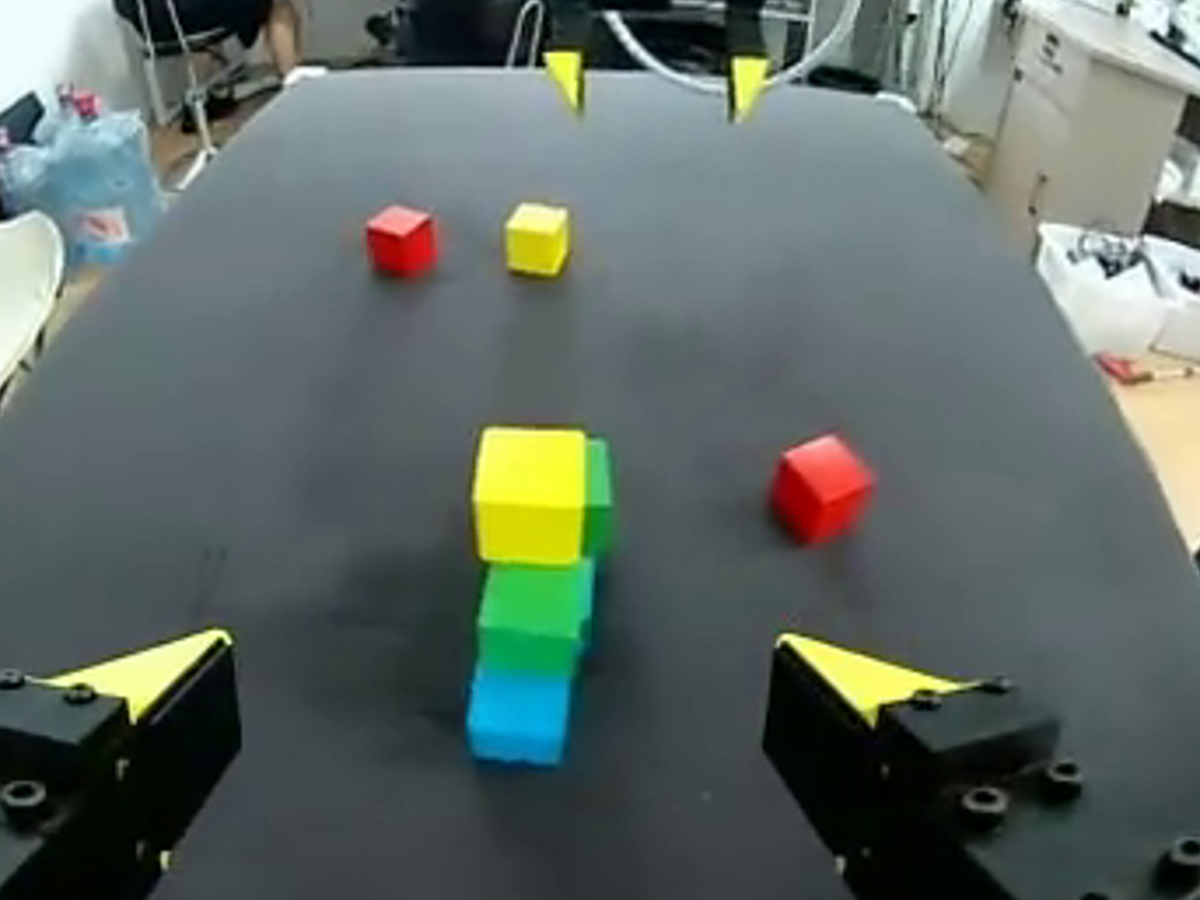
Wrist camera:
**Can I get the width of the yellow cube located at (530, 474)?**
3.2 cm

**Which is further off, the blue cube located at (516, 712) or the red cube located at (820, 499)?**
the red cube

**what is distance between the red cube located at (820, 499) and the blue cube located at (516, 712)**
15.0 cm

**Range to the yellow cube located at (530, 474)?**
21.8 cm

